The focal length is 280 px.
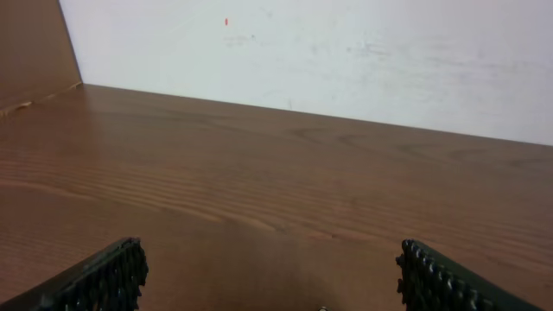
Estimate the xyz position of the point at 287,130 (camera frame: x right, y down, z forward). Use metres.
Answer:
(0.016, -0.050, 0.540)

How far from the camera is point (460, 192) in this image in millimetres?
416

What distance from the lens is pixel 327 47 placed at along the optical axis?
547 mm

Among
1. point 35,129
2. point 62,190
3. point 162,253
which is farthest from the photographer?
point 35,129

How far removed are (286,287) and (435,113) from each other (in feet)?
1.650

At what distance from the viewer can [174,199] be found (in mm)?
353

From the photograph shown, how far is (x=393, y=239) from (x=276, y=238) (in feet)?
0.446

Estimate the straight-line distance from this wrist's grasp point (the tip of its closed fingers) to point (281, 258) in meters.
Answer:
0.207

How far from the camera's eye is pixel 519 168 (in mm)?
494

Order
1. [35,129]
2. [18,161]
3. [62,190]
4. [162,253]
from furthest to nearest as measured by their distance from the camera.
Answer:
[35,129] → [18,161] → [62,190] → [162,253]

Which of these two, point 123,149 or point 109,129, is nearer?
point 123,149

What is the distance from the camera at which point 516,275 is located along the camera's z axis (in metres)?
0.295

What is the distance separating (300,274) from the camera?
27.5cm

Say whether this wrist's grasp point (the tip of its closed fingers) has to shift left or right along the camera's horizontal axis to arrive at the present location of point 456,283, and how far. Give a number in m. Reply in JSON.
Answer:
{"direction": "right", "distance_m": 0.047}

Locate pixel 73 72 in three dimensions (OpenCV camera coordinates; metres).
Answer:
(-0.469, -0.190, 0.636)

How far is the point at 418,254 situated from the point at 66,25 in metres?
0.778

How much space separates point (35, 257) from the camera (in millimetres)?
265

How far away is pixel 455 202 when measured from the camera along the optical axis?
39.4 centimetres

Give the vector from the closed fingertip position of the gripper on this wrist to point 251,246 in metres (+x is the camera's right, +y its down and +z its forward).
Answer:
(-0.028, 0.063, 0.204)

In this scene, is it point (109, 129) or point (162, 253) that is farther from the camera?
point (109, 129)

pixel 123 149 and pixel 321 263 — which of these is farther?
pixel 123 149

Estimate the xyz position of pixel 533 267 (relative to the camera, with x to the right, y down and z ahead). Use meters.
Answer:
(0.280, 0.123, 0.307)

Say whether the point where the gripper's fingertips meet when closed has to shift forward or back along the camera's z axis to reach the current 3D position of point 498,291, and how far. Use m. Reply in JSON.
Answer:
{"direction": "back", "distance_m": 0.031}

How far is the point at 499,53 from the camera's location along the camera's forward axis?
0.512m

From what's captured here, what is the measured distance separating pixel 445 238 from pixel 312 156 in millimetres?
219

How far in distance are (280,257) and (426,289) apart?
0.715ft

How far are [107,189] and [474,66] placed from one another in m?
0.652
